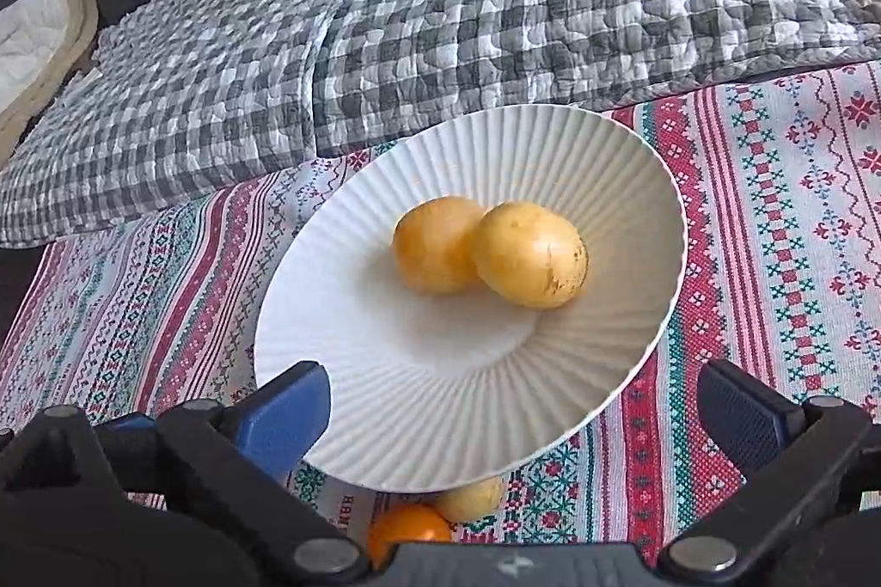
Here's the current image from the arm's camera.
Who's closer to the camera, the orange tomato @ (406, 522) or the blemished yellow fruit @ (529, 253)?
The orange tomato
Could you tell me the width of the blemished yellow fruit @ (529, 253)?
5.4 centimetres
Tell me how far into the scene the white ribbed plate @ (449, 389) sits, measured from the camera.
27.4 centimetres
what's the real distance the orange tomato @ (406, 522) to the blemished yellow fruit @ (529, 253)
12.1 centimetres
